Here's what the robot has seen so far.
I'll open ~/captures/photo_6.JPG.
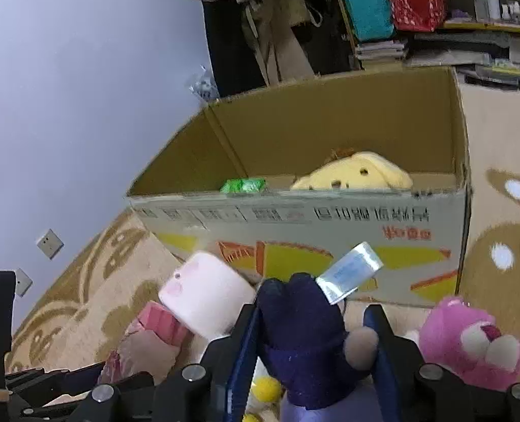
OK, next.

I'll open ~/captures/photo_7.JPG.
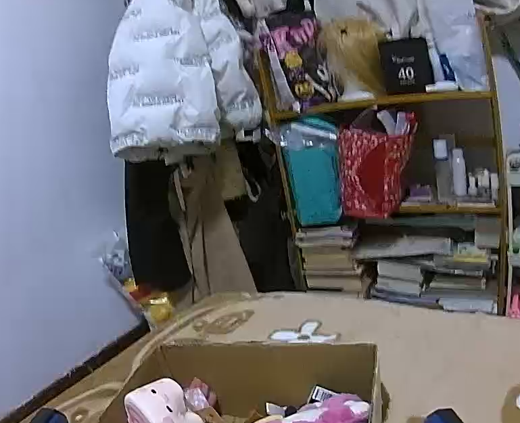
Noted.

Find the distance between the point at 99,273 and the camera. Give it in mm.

1407 millimeters

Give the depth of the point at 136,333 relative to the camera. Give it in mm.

1528 millimeters

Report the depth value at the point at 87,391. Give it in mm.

568 millimeters

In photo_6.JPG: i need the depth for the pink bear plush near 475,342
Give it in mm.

118 millimeters

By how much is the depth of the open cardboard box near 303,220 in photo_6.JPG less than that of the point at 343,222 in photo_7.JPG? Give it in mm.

1139 millimeters

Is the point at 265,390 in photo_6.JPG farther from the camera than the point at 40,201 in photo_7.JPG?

no

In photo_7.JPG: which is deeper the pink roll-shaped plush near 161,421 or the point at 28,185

the point at 28,185

